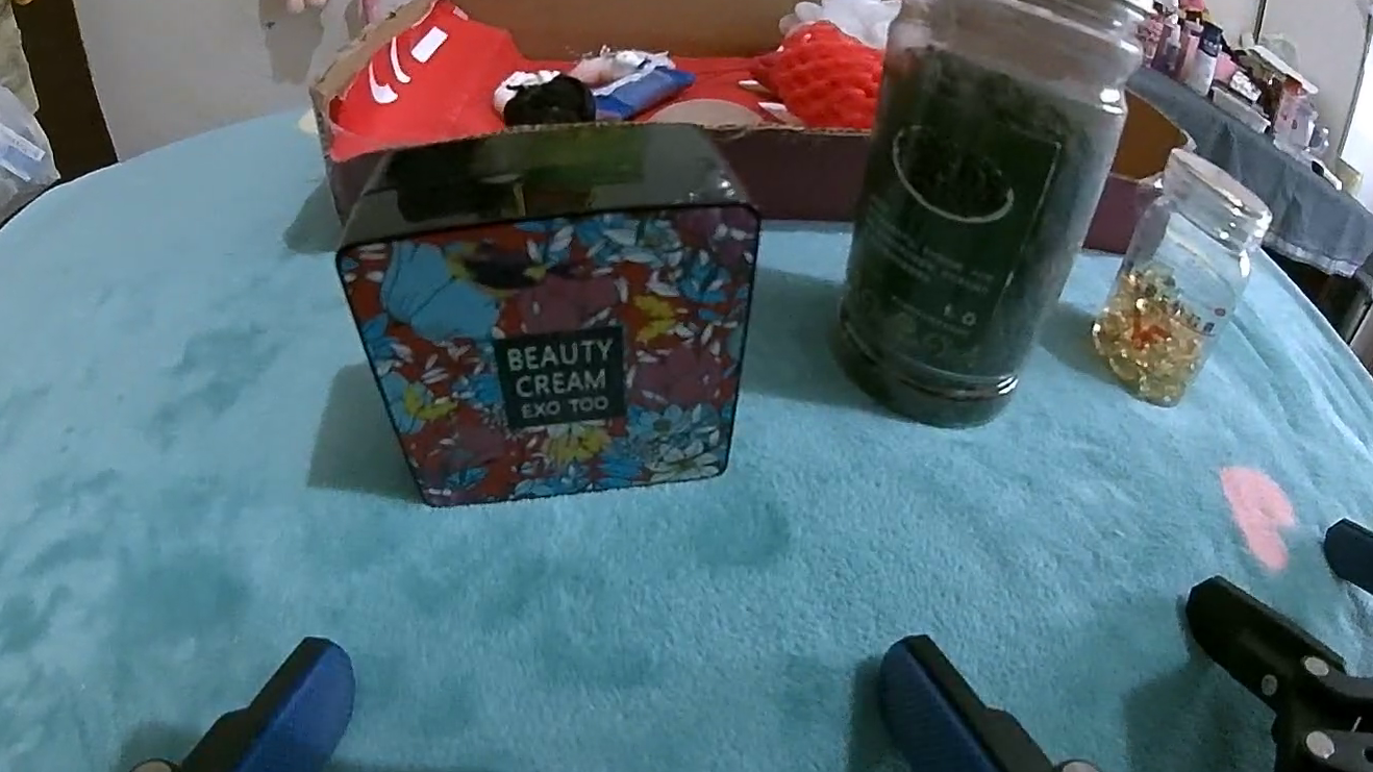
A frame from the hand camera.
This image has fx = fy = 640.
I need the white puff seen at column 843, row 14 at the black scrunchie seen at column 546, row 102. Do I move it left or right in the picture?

Left.

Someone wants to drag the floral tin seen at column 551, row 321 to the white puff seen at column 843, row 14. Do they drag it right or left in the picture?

Right.

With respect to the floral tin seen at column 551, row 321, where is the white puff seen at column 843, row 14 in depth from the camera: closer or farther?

Farther.

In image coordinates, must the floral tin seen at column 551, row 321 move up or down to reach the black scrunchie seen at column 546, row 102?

Up.

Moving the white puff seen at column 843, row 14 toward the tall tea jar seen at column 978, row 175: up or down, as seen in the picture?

Down.

